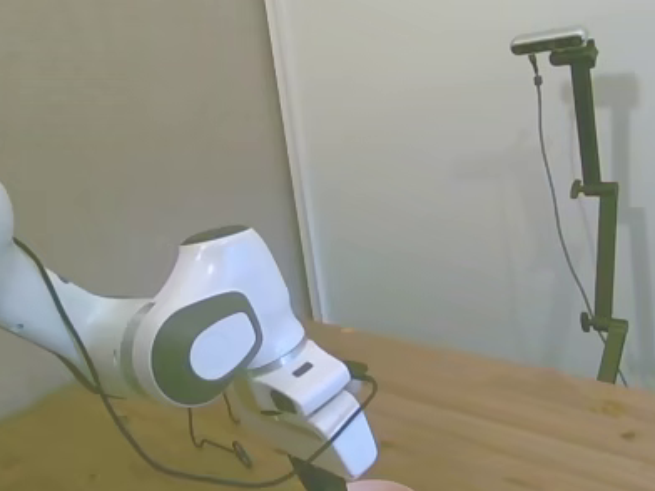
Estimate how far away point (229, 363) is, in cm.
56.1
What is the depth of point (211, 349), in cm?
55.0
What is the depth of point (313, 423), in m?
0.598
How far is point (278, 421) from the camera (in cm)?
68.0
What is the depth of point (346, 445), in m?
0.599
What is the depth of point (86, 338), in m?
0.601
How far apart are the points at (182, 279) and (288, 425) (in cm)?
19.7
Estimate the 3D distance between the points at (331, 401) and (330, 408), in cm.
0.8
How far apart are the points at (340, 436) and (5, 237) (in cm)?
32.6
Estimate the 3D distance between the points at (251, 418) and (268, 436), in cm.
2.9
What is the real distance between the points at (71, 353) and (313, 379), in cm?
22.2
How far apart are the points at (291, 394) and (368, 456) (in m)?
0.095
